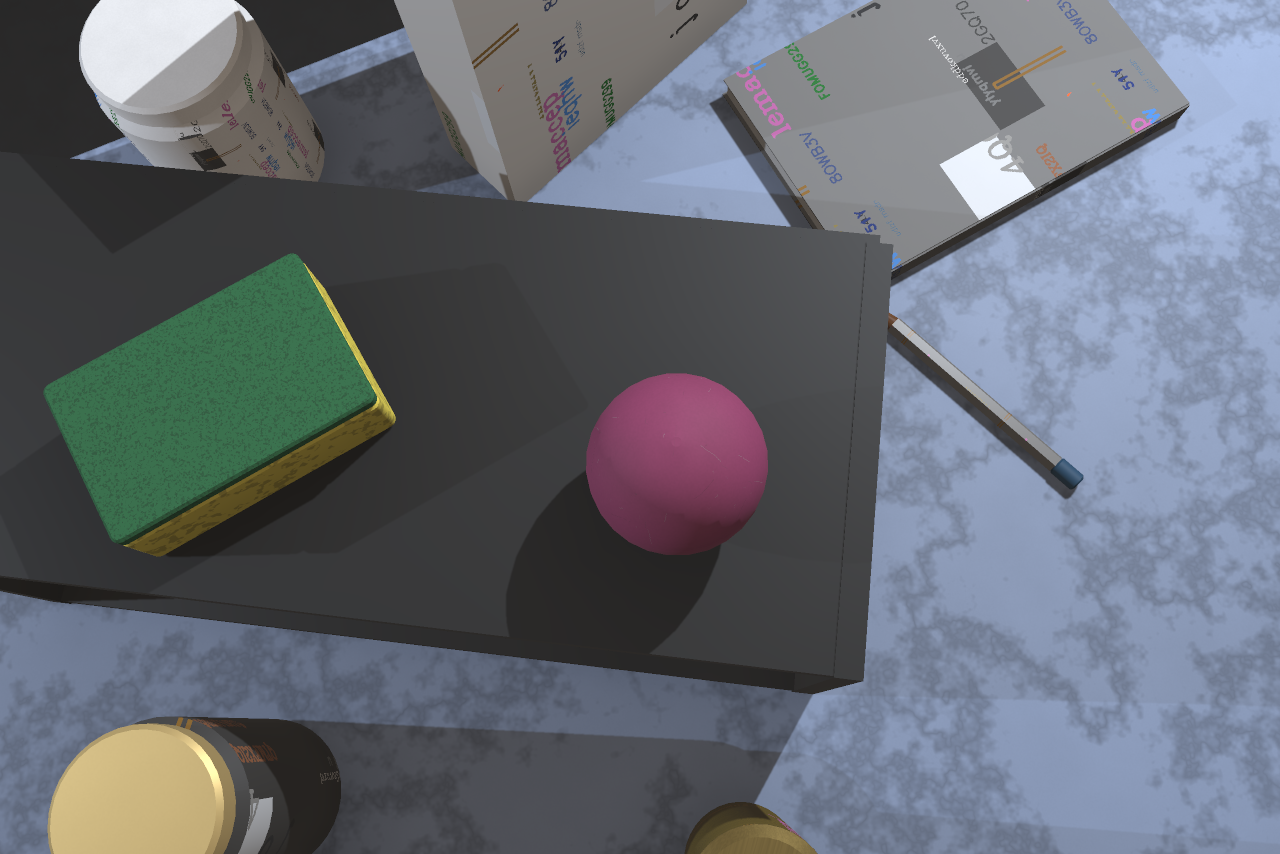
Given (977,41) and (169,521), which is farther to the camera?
(977,41)

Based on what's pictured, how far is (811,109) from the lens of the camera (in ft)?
1.97

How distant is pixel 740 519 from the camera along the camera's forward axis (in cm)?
36.4

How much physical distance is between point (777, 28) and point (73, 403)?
1.390 ft

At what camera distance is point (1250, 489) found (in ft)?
1.82

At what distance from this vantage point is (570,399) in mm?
419

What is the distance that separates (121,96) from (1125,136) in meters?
0.49

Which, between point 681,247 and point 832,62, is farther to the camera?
point 832,62

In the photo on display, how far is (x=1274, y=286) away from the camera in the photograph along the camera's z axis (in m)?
0.58

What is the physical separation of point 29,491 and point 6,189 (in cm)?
12.6

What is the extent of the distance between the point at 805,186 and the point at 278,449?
0.32 m

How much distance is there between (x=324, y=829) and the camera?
51.2 centimetres

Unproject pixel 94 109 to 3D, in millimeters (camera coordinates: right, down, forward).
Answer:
(-768, -447, 1586)

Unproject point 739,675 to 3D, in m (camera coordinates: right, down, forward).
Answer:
(0.047, 0.117, 0.531)

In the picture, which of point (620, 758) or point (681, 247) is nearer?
point (681, 247)

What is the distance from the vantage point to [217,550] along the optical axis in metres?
0.41

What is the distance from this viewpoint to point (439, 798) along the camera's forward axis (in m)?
0.53
